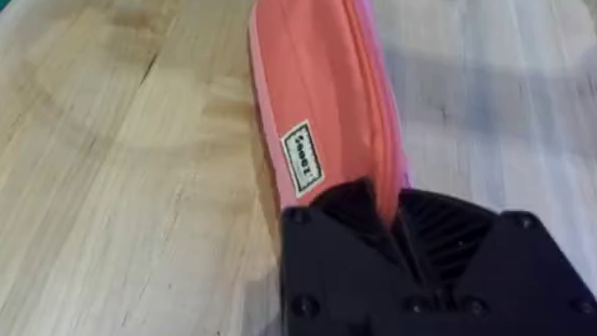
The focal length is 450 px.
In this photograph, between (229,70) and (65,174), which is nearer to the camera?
(65,174)

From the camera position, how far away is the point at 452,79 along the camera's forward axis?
34.1 centimetres

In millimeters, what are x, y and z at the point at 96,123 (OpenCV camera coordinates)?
(-124, -28, 273)

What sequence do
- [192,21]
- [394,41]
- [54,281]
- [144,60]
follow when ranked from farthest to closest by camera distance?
[394,41] > [192,21] > [144,60] > [54,281]

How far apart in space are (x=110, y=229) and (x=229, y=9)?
188 millimetres

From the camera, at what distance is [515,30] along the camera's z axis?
1.250 ft

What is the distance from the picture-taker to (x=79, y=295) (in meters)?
0.22

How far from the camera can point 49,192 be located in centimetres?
24.7

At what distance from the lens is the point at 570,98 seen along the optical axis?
0.35 metres

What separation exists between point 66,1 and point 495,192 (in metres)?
0.32

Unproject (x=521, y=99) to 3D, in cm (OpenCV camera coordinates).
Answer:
(16.4, -5.1, 34.2)

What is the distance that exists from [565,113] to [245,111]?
0.23 m

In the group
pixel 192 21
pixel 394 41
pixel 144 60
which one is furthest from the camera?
pixel 394 41

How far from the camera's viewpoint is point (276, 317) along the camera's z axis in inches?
9.30

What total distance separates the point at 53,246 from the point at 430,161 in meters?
0.23

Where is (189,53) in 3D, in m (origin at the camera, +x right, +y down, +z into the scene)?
(-0.076, -0.080, 0.312)

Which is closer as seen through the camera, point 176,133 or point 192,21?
point 176,133

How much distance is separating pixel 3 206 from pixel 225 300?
0.13 metres

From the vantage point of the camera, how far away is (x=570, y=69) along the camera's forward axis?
14.50 inches

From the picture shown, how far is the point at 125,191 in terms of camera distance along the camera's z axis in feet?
0.84

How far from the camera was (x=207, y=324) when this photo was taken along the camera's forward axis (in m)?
0.23

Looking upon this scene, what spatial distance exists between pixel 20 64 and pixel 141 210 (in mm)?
134

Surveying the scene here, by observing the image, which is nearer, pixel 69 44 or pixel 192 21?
pixel 69 44
